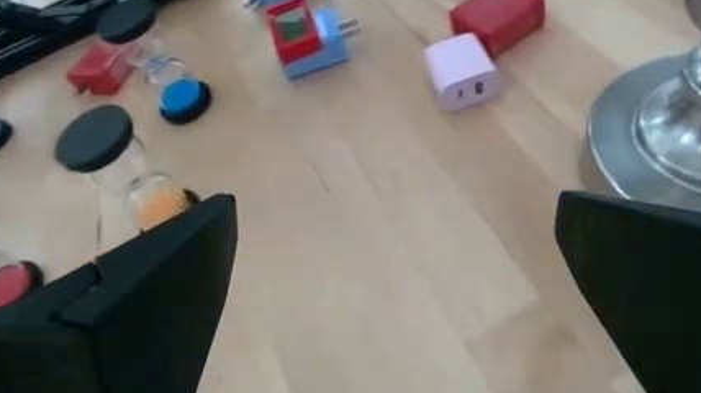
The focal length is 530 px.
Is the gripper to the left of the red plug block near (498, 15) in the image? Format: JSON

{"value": true}

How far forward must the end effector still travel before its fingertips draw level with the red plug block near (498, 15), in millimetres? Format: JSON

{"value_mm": 294}

